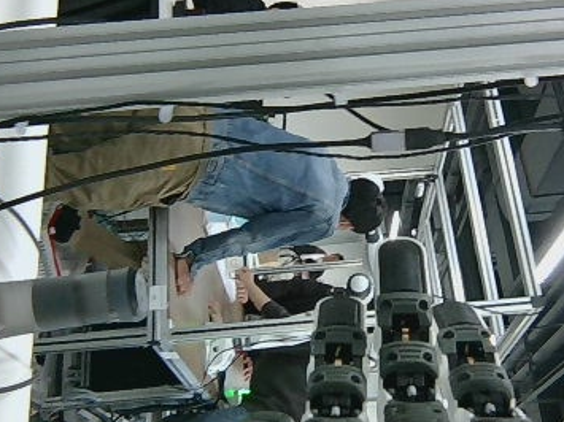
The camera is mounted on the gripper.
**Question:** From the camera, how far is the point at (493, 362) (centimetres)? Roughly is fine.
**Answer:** 20 centimetres.

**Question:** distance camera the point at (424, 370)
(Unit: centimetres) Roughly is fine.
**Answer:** 19 centimetres.

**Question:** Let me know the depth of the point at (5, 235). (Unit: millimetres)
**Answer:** 911 millimetres.

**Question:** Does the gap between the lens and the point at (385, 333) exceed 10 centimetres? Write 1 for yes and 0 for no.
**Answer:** 1

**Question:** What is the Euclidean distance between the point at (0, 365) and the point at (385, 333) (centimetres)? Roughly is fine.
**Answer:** 76 centimetres.

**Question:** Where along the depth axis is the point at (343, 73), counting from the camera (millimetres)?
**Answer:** 530 millimetres.

